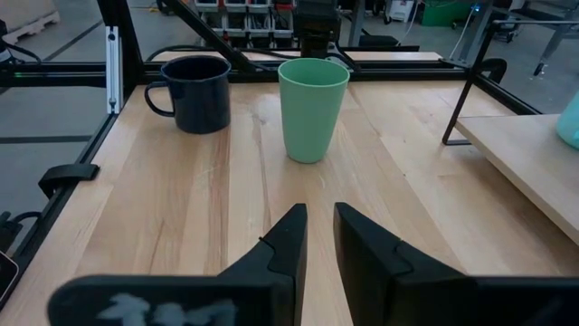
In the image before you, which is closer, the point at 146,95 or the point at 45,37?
the point at 146,95

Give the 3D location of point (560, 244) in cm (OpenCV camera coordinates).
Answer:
(29.8, 8.9, 31.9)

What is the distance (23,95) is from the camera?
2.184 m

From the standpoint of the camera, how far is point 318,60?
37.9 centimetres

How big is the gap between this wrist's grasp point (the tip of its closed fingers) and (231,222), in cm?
23.0

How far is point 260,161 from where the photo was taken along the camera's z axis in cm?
40.6

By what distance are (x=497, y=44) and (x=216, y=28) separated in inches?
144.24

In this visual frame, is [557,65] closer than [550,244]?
No

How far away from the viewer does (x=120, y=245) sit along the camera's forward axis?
292 mm

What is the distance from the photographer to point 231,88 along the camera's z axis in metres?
0.575

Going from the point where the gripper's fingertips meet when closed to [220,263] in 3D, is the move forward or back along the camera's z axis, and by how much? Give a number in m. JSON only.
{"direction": "forward", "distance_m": 0.174}

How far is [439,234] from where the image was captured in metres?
0.322

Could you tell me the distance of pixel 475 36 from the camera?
8.549 ft

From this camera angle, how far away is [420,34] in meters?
3.717

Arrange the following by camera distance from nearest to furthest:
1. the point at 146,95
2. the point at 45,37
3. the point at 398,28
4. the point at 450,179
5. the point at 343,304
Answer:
the point at 343,304
the point at 450,179
the point at 146,95
the point at 45,37
the point at 398,28

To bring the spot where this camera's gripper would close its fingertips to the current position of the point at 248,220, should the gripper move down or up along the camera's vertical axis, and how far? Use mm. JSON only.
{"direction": "down", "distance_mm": 44}

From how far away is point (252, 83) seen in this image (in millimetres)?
595

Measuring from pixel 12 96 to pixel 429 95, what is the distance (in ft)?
9.394

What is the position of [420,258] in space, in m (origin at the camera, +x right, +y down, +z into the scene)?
(0.028, 0.021, 0.064)

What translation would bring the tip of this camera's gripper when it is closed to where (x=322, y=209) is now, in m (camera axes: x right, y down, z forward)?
(0.027, 0.035, 0.234)

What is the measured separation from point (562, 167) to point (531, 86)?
3.206 m

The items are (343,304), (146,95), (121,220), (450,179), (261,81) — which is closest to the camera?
(343,304)

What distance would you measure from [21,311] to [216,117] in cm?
29.9

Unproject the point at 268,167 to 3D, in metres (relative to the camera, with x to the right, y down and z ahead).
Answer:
(-0.030, 0.004, 0.397)

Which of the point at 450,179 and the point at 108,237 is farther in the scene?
the point at 450,179

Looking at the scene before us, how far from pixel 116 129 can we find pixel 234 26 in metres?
1.822

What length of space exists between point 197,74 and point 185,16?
0.409ft
